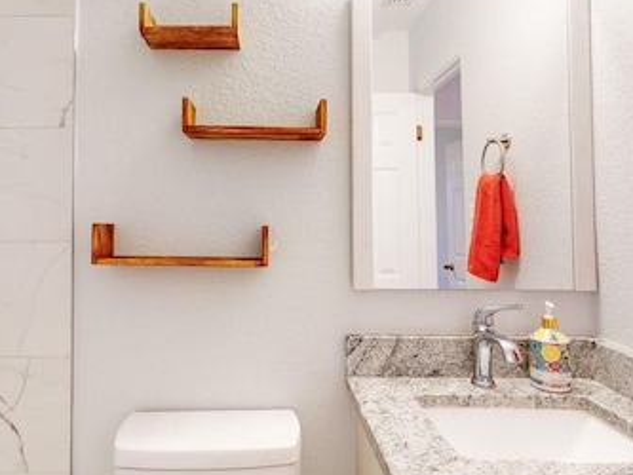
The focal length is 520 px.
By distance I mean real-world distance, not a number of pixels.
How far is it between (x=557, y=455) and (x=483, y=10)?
1.02m

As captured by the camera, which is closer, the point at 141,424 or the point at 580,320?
the point at 141,424

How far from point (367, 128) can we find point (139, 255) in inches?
25.2

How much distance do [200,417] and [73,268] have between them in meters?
0.47

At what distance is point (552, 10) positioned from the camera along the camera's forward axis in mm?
1332

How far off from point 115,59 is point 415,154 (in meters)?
0.78

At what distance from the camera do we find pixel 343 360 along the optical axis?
1325 millimetres

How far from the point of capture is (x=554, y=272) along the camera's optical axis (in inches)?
53.1

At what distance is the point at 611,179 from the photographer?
4.22ft

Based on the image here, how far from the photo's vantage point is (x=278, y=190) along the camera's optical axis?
1293 millimetres

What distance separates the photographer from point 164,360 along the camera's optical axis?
1.27 metres

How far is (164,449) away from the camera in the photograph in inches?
42.0

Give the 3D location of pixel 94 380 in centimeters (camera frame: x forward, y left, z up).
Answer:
(125, 55, -35)

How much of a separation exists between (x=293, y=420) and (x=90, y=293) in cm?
57

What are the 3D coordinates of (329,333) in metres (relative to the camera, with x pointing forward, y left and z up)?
(1.32, -0.03, -0.23)

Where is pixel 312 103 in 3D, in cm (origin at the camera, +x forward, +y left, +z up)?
(129, 1, 34)

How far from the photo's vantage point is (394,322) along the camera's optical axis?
134 centimetres

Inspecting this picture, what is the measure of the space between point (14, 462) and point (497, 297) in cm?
124

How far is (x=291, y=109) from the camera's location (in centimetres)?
129
